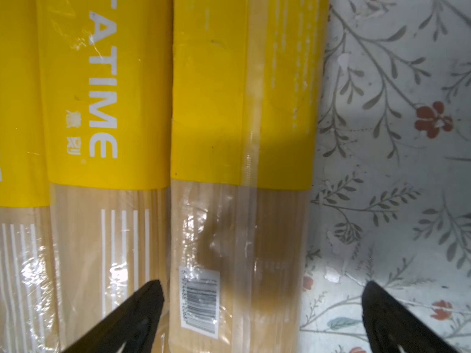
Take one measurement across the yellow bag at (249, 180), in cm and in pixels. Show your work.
Real span ≈ 7.4 cm
Endpoints: (172, 179), (311, 182)
Span in the image = √((311 − 172)² + (182 − 179)²) = 139 px
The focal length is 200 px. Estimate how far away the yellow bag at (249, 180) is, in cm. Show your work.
Distance = focal length × real span / span in the image = 200 × 7.4 / 139 = 10.6 cm
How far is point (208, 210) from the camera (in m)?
0.11
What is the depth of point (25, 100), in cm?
12.6
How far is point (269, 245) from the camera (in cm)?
10.4
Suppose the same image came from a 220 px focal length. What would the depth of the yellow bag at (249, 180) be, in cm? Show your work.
Distance = focal length × real span / span in the image = 220 × 7.4 / 139 = 11.7 cm
